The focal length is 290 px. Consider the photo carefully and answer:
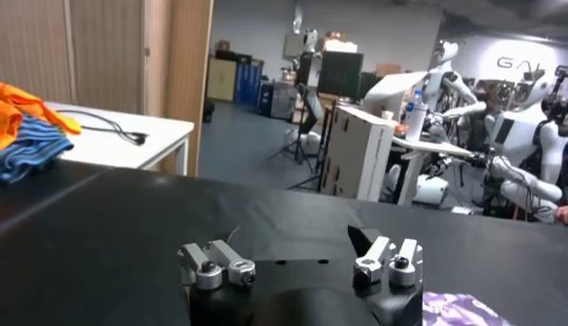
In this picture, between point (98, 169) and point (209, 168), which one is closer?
point (98, 169)

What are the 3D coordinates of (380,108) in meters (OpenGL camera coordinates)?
(0.878, 0.504, -2.663)

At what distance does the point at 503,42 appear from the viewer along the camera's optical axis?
614.9cm

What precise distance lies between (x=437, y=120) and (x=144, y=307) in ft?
9.098

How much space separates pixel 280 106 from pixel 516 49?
16.916ft

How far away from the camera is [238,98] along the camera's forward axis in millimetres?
7459

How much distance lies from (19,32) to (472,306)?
2.459 m

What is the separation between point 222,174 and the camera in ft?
9.418

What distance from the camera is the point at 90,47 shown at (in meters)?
1.769

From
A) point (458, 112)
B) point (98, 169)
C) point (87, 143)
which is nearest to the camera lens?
point (98, 169)

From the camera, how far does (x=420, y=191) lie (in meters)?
2.806

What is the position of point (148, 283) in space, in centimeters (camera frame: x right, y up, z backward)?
(-15.7, -13.9, -33.5)

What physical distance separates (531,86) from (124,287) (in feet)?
7.134

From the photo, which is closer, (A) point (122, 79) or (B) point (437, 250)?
(B) point (437, 250)

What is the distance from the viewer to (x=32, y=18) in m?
1.710

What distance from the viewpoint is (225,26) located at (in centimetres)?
705.1

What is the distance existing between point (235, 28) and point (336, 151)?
6287mm

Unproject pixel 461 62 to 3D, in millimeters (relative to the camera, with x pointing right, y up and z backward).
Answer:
(3930, 2238, -6391)

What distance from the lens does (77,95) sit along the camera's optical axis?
1.873 m

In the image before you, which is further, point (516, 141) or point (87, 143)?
point (516, 141)

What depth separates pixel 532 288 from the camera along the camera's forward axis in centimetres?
43.6

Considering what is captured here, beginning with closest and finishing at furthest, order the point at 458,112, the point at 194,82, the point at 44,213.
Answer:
the point at 44,213
the point at 194,82
the point at 458,112

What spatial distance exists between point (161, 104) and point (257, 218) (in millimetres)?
1917
